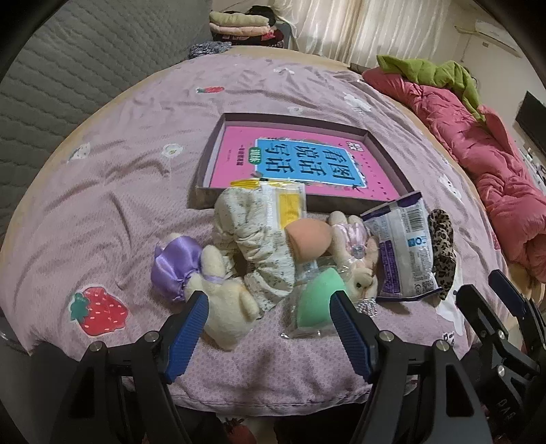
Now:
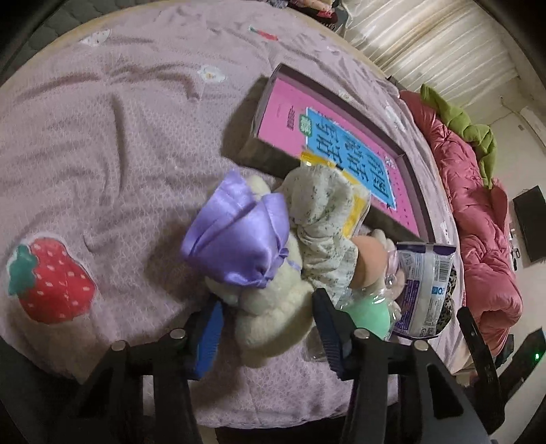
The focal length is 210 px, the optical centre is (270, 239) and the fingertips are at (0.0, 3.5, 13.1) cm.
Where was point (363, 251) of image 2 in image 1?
[292, 232]
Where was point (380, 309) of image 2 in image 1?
[328, 277]
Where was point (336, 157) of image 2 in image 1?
[286, 169]
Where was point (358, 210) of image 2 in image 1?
[295, 204]
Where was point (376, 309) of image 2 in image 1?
[325, 277]
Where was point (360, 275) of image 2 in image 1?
[296, 250]
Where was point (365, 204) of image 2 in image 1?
[300, 196]
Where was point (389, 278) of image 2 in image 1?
[356, 249]
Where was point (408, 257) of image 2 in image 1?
[374, 223]
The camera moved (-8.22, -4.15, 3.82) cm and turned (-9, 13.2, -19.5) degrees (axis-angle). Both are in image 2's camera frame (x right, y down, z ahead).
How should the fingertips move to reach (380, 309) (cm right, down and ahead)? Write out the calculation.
In image 1: (328, 277)
Lens distortion: too large to triangulate
Depth by eye: about 13.8 cm
Right of the camera: about 8.3 cm
Down from the camera: about 5.4 cm
From the fingertips = (right, down, depth) - fingertips = (8.3, 5.4, 13.8) - (0.0, 3.5, 13.1) = (8.3, 1.9, 0.7) cm
Would the fingertips close on that exact spot? no
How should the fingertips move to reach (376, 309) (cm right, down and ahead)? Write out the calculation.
In image 1: (325, 277)
Lens distortion: too large to triangulate
Depth by eye: about 13.8 cm
Right of the camera: about 8.0 cm
Down from the camera: about 5.3 cm
From the fingertips = (right, down, depth) - fingertips = (8.0, 5.3, 13.8) - (0.0, 3.5, 13.1) = (8.0, 1.8, 0.7) cm
Would the fingertips close on that exact spot? no
